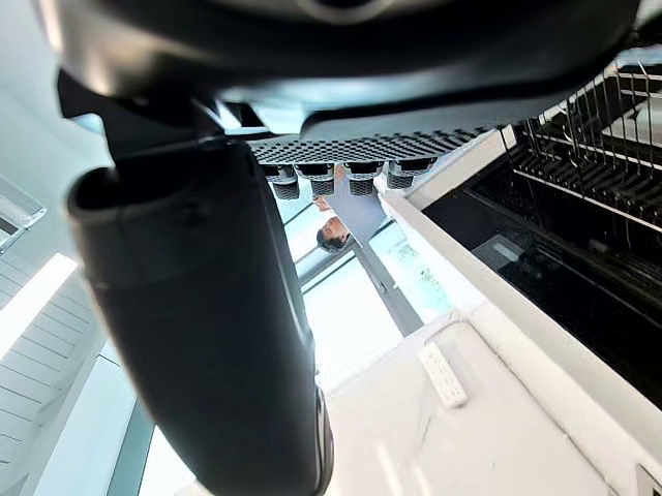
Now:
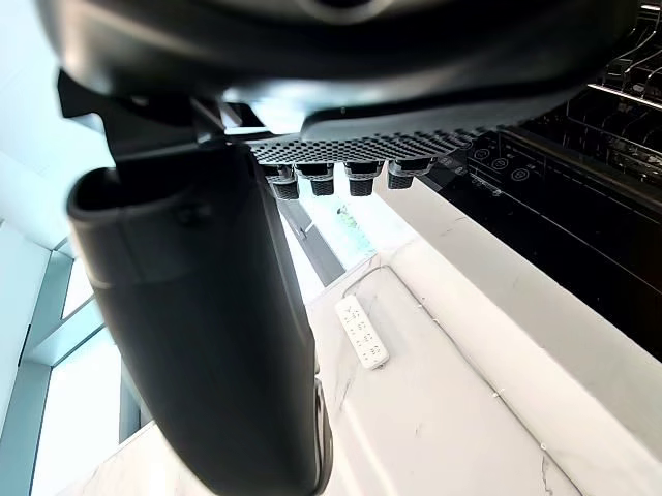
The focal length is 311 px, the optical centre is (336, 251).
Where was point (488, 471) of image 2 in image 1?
out of view
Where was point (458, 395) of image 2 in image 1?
[532, 435]
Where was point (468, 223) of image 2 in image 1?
[517, 292]
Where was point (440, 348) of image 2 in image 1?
[514, 394]
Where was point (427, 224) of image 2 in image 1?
[493, 292]
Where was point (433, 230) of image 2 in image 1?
[497, 295]
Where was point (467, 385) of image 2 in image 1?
[539, 428]
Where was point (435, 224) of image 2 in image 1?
[498, 292]
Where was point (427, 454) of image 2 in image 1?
[504, 484]
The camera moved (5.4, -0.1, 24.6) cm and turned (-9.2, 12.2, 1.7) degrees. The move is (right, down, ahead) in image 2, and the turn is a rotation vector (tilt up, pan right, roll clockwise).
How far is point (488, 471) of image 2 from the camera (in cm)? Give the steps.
Match in image 1: out of view, so can't triangulate
Estimated depth ≈ 58.4 cm
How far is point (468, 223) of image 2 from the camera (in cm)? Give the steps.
Match in image 1: (517, 292)
Lens distortion: small
With the camera's turn undone = (517, 292) rotated by (9.2, -12.2, -1.7) degrees = (436, 236)
Parallax in x = 436 - 468 = -32 px
Pixels from centre = 436 - 336 = 100 px
Depth = (focal length · move right - pixels from centre · move ahead) / parallax = (311 · 5.4 - 100 · 24.6) / (-32) = (1679.4 - 2460) / (-32) = -780.6 / (-32) = 24.4 cm
